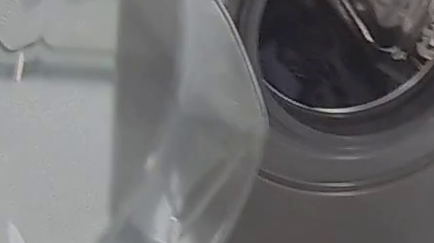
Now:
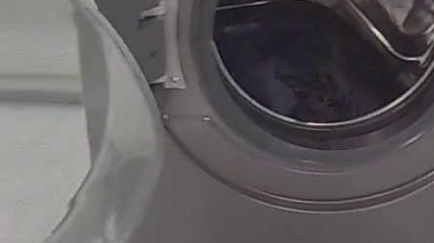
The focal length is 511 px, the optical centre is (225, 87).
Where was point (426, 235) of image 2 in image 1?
[413, 215]
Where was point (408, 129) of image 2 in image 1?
[409, 119]
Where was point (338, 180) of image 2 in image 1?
[348, 164]
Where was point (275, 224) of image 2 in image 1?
[283, 206]
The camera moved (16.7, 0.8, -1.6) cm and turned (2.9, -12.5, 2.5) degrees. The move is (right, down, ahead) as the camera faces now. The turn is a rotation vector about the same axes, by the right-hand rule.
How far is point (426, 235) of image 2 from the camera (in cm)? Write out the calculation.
In image 1: (413, 215)
Lens distortion: too large to triangulate
Depth: about 65.7 cm
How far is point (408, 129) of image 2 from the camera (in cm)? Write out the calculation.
In image 1: (409, 119)
Lens distortion: too large to triangulate
Depth: about 59.2 cm
